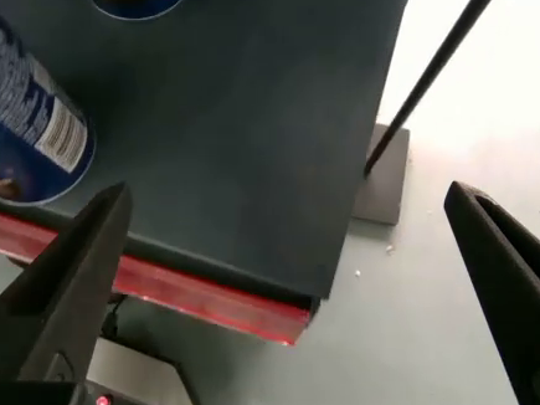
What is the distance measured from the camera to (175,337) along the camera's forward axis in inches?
41.67

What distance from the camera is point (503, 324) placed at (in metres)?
0.093

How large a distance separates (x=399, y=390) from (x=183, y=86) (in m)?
1.158

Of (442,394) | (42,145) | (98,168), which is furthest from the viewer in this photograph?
(442,394)

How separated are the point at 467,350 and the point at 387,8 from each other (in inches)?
46.73

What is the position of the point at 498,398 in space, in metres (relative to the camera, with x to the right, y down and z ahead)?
(0.637, 0.548, 1.154)

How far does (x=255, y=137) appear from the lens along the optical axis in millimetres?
219

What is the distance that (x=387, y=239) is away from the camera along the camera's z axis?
122.0 cm

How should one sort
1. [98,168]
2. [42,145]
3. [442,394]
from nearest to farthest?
[42,145]
[98,168]
[442,394]

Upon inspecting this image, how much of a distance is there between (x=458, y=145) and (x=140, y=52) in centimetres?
123.0

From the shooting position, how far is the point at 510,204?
1248mm

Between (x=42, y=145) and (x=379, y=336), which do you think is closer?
(x=42, y=145)

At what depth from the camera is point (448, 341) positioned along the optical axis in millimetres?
1179

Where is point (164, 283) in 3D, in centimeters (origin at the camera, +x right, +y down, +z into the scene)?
(-5.6, 4.3, 21.4)

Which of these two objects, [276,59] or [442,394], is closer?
[276,59]

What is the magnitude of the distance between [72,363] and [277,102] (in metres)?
0.174

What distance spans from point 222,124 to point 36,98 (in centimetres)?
9.1

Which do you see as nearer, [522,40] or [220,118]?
[220,118]

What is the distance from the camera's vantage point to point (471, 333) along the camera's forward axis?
3.898ft

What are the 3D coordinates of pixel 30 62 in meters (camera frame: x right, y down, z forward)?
(-0.094, -0.055, 0.158)

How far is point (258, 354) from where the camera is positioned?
110.7cm

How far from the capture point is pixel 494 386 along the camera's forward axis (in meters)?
1.159

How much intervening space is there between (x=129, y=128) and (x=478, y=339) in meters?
1.255
